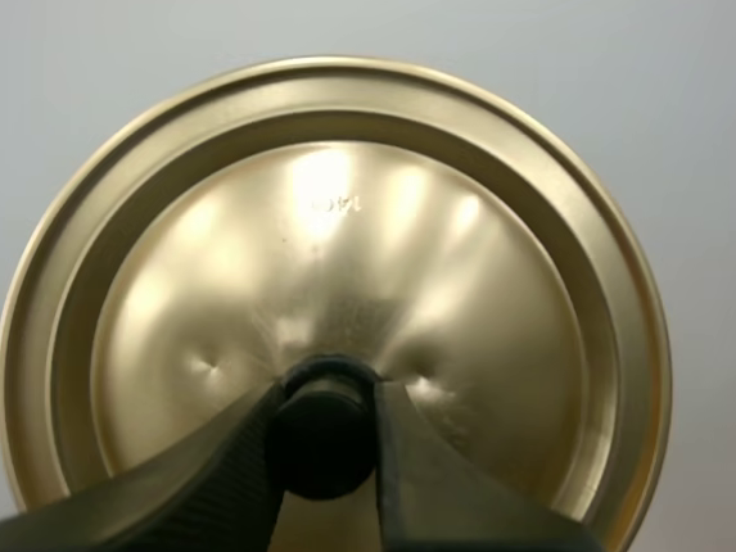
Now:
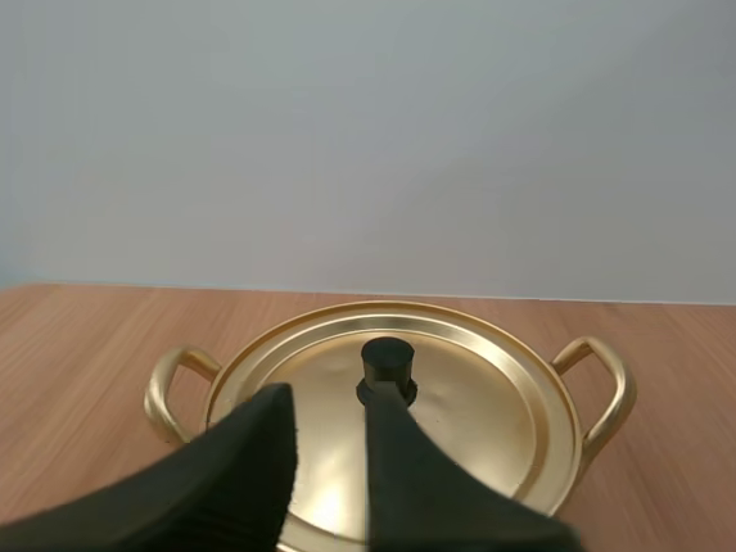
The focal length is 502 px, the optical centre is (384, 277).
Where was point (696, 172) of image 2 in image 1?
out of view
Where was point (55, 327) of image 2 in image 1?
out of view
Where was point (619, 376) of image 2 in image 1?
out of view
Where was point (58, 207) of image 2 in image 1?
out of view
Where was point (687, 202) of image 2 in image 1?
out of view
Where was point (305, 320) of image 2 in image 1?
out of view
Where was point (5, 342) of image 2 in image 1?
out of view
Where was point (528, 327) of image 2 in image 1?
out of view
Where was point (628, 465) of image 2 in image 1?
out of view
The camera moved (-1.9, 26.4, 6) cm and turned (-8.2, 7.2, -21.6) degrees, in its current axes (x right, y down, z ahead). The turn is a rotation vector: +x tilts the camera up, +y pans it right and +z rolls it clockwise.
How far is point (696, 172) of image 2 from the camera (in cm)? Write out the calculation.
Match in image 1: out of view, so can't triangulate
Estimated depth ≈ 39.1 cm
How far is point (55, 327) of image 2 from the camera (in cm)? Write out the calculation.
Match in image 1: out of view, so can't triangulate
Estimated depth ≈ 39.6 cm
